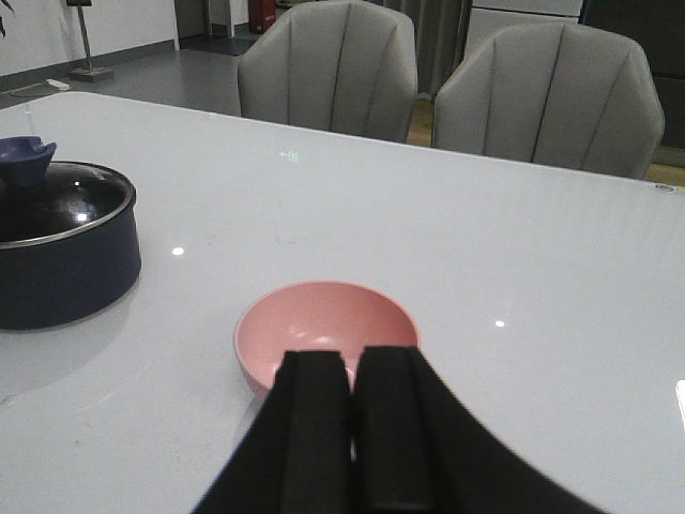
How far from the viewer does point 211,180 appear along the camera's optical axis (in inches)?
29.51

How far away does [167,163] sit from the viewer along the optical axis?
2.610ft

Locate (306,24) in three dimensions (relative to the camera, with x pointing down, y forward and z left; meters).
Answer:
(-0.573, 1.378, 0.086)

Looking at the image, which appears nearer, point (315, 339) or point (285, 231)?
point (315, 339)

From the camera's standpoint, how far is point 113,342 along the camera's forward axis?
448mm

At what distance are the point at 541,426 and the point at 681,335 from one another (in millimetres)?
207

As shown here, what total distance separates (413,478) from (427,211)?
2.082ft

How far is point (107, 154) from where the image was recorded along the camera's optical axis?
81.4cm

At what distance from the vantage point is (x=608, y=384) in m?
0.44

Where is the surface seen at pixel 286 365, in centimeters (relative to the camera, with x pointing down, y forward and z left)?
(2.4, 10.5, 1.1)

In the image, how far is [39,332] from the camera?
0.45 m

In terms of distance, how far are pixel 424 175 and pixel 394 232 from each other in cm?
19.6

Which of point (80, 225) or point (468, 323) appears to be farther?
point (468, 323)

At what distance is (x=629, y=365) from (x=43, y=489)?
45.4cm

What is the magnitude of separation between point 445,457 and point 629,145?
1.22 m

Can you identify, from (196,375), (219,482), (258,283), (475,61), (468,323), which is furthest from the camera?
(475,61)

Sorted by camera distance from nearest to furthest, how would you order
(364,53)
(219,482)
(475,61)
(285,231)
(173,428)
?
(219,482)
(173,428)
(285,231)
(475,61)
(364,53)

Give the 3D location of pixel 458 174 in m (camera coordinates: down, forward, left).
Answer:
(-0.109, 0.814, -0.184)

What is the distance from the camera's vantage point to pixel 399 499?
2.96 inches

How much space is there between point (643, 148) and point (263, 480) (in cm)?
121.6

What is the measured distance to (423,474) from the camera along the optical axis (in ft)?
0.26

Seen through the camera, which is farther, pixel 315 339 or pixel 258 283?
pixel 258 283

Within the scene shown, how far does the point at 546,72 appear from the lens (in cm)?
122.5
